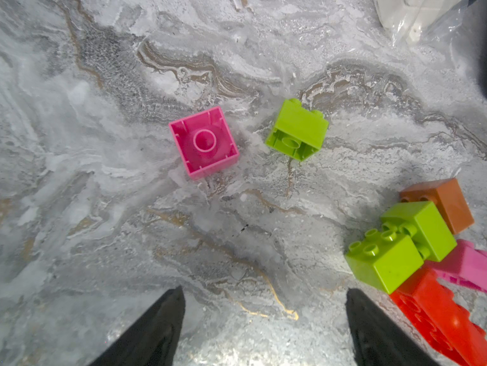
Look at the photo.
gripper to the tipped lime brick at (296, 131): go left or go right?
right

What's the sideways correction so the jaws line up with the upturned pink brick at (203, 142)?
37 mm left

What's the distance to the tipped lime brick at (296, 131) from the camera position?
129 mm

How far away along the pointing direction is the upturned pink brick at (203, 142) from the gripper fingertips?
65 mm

